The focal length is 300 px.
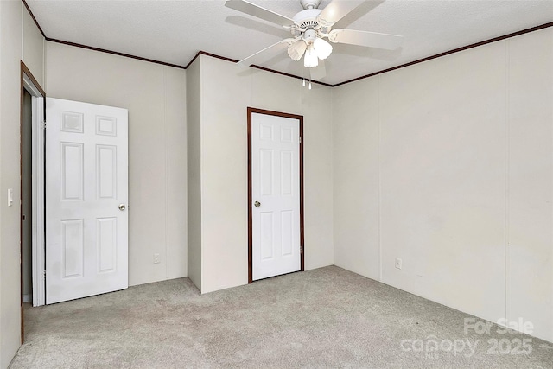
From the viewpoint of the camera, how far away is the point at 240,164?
11.5ft

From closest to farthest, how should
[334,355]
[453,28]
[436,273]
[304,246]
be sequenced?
[334,355] < [453,28] < [436,273] < [304,246]

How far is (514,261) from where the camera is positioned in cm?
258

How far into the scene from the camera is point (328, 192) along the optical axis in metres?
4.32

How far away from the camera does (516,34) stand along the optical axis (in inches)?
101

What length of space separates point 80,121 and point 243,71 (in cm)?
180

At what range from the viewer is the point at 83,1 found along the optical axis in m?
2.30

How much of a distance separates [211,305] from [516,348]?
2.57 metres

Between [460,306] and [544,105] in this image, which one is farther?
[460,306]

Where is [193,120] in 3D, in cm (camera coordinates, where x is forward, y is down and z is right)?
(349, -75, -97)

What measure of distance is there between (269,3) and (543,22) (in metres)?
2.20

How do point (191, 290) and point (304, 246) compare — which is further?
point (304, 246)

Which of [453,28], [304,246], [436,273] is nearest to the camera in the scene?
[453,28]

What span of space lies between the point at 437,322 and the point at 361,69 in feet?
9.23

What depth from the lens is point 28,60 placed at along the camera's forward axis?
2439mm

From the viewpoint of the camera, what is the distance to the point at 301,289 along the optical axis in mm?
3402

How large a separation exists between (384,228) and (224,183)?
1.99 metres

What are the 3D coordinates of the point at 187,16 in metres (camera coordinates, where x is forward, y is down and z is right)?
(2.50, -1.40, -0.74)

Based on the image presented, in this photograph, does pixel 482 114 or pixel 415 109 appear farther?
pixel 415 109

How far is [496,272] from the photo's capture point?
2.68 meters

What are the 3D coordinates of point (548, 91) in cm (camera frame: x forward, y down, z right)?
(240, -75, 218)

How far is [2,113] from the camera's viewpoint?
6.18 feet

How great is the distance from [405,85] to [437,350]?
264 centimetres
